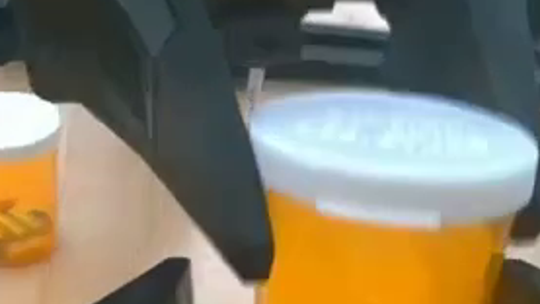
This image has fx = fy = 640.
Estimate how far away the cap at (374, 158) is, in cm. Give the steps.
Physical size ≈ 4.3 cm
Opposite edges: (258, 158), (537, 158)
Size in pixels = 537 - 258 = 279 px
Depth = focal length * physical size / size in pixels = 640 * 4.3 / 279 = 9.9 cm
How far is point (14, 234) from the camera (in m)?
0.28
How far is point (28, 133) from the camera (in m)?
0.26
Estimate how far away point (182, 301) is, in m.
0.10
